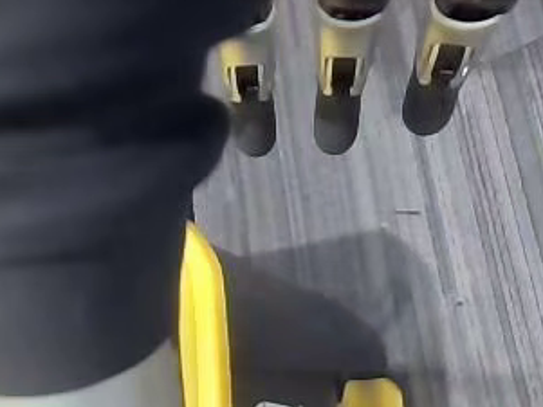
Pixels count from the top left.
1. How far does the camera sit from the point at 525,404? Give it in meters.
0.55 m.
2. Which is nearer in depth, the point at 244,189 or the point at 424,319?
The point at 424,319.
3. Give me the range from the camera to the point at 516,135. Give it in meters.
0.66 m.
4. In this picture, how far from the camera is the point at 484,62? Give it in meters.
0.71 m.
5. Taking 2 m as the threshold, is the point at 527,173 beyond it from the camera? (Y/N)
N.
